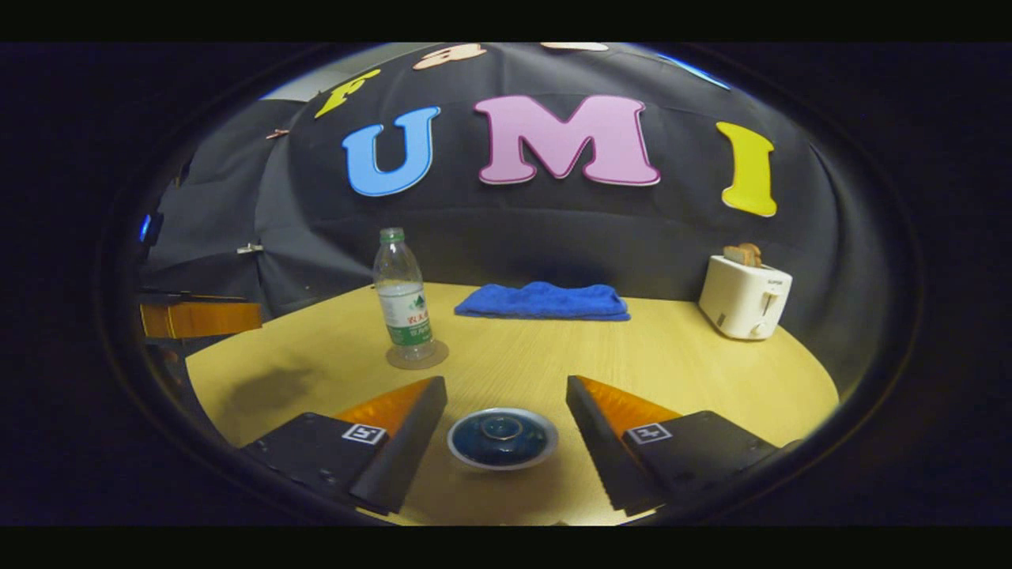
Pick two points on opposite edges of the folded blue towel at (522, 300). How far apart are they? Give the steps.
Physical span: about 33.4 cm
Endpoints: (464, 299), (625, 302)
Span in pixels = sqrt((625 - 464)^2 + (302 - 299)^2) = 161 px
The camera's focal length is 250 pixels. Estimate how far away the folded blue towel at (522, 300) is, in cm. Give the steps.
Distance = focal length * physical span / span in pixels = 250 * 33.4 / 161 = 51.9 cm
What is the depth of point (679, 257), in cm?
47.7
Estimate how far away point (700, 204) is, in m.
0.398
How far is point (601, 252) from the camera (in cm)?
53.0
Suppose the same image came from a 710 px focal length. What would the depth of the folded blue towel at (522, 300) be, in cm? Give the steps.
Distance = focal length * physical span / span in pixels = 710 * 33.4 / 161 = 147.3 cm
